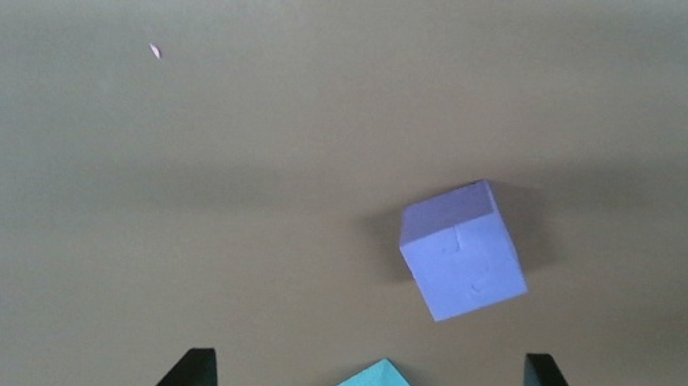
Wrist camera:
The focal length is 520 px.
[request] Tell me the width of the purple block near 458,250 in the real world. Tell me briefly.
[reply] Approximately 6.1 centimeters.
